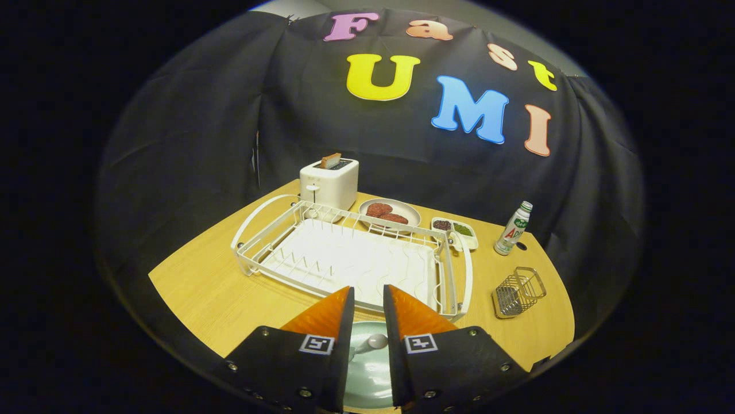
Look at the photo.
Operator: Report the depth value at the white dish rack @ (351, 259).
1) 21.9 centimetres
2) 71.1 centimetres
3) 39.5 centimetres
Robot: 3
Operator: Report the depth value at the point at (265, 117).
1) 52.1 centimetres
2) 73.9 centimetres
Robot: 2
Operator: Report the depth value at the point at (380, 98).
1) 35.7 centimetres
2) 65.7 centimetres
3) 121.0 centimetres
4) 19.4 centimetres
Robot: 2
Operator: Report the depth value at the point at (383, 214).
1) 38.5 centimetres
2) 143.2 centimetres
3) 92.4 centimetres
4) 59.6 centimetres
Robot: 4
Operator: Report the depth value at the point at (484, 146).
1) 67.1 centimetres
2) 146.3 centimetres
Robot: 1
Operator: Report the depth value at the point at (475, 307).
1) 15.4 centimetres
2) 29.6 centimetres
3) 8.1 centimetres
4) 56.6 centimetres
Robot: 2
